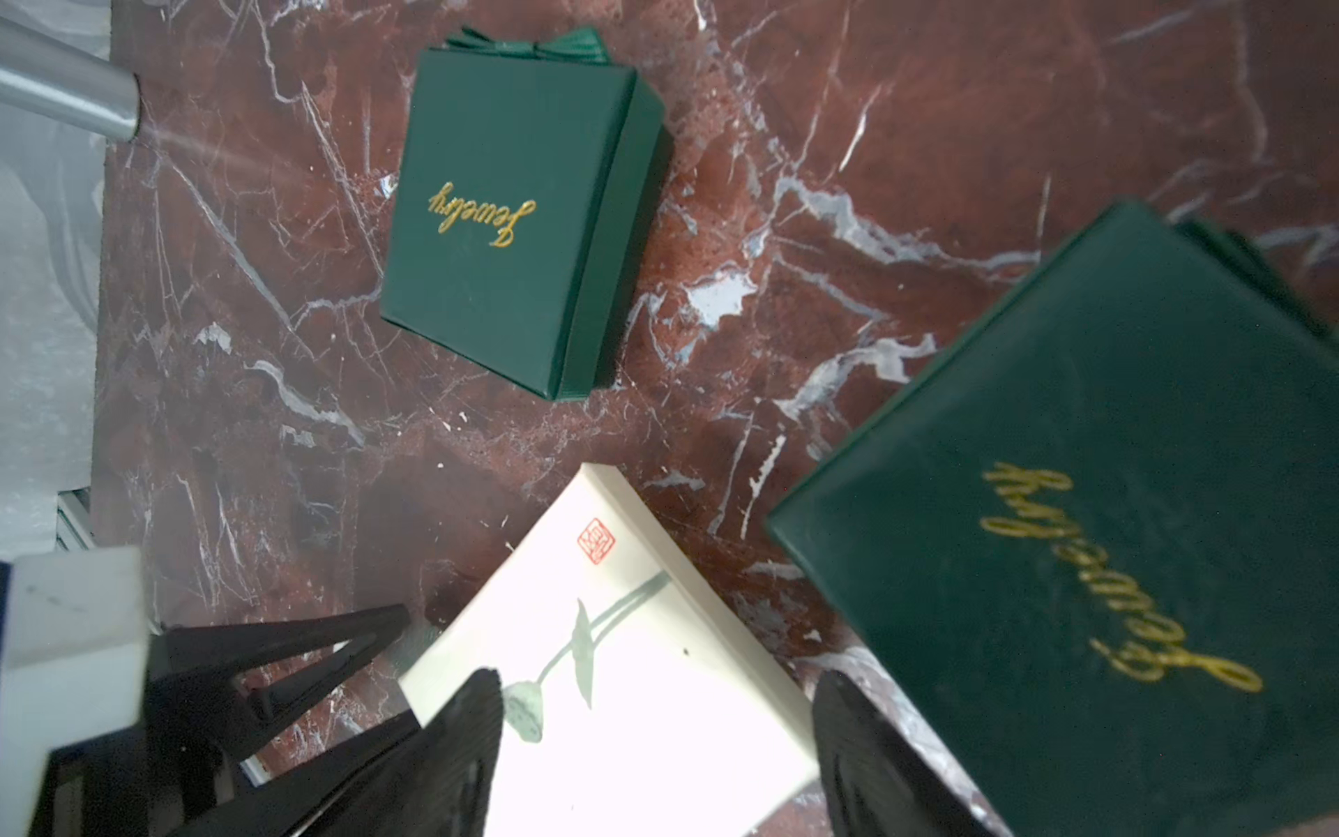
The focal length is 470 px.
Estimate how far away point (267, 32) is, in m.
0.260
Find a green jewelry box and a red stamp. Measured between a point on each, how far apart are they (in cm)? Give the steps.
Green jewelry box: at (537, 144), depth ≈ 13.3 cm
Red stamp: at (597, 542), depth ≈ 12.7 cm
Gap across the image ≈ 10.5 cm
Depth gap = 13.3 − 12.7 = 0.6 cm
Distance = √(gap across the image² + depth gap²) = √(10.5² + 0.6²) = 10.5 cm
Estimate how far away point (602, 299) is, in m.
0.142
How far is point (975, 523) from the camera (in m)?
0.088
